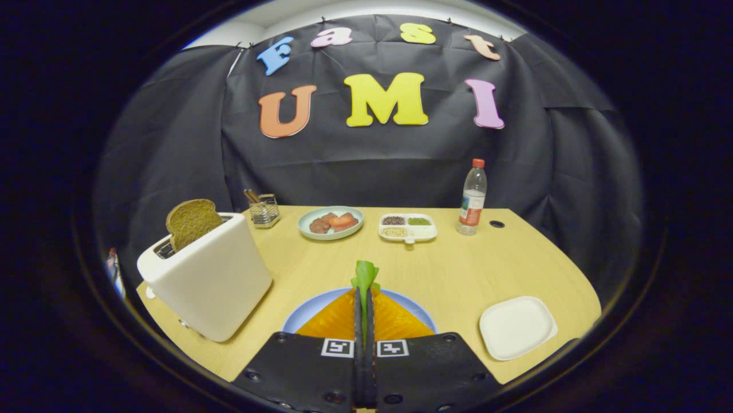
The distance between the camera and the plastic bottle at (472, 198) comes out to 43.5 centimeters.
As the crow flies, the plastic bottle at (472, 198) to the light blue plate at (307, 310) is 46.7 centimeters.
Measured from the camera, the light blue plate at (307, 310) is 21.9 centimeters away.
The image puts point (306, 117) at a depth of 70.7 centimeters.
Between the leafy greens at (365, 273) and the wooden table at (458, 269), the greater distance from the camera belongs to the wooden table.
